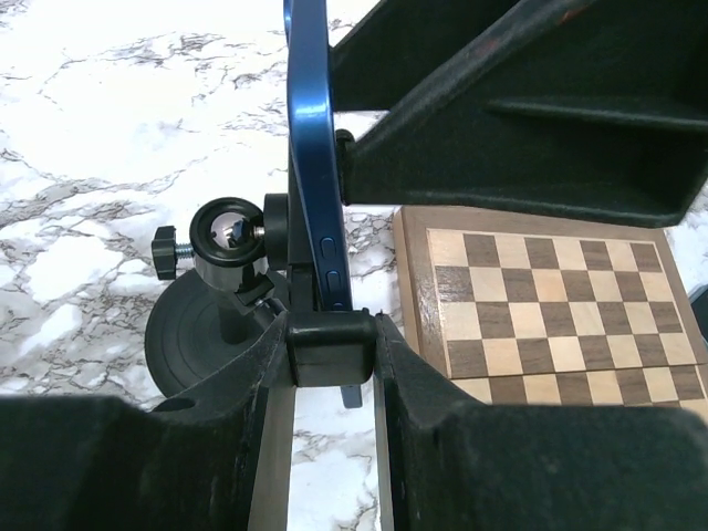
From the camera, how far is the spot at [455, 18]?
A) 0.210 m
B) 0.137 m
B) 0.137 m
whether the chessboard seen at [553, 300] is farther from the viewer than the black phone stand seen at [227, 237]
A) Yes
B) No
A) Yes
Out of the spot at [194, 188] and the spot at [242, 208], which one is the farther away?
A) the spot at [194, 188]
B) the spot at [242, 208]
A) the spot at [194, 188]
